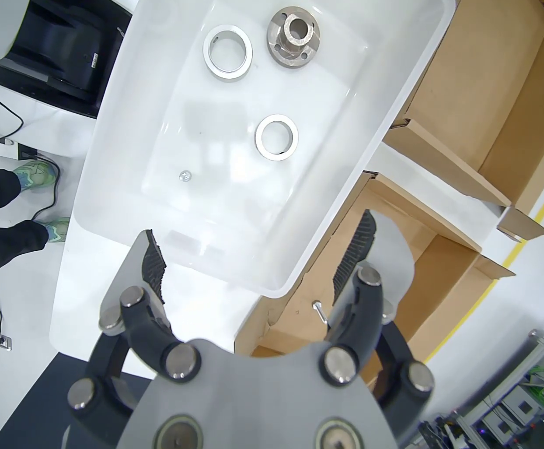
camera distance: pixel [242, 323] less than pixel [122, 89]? No.
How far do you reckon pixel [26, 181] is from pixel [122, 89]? Roughly 106.5 centimeters.
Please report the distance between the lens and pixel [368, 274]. Roughly 8.3 centimeters.
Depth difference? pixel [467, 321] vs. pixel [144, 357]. Roughly 156.1 centimeters.
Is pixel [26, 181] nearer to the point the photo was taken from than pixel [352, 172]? No.
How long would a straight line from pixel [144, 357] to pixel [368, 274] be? Roughly 8.2 centimeters.
